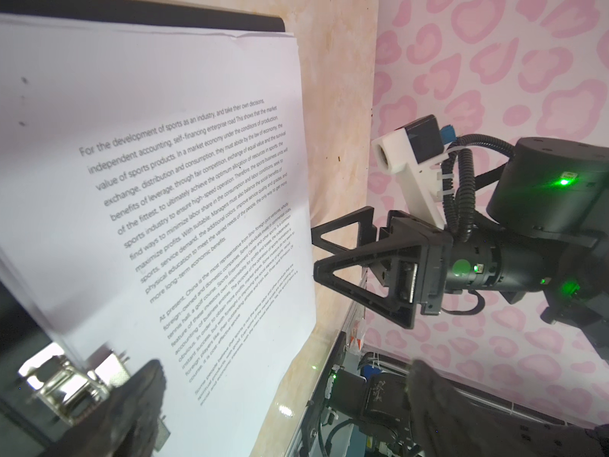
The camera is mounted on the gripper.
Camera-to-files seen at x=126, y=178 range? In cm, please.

I'd estimate 10.4 cm.

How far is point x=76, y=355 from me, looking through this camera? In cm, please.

Depth: 9.6 cm.

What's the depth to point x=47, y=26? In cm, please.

Point x=47, y=26 sits about 7.7 cm away.

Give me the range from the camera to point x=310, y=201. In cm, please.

It's 30.4 cm away.

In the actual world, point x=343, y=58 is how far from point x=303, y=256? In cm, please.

It's about 24.4 cm.

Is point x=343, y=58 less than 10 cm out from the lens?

no

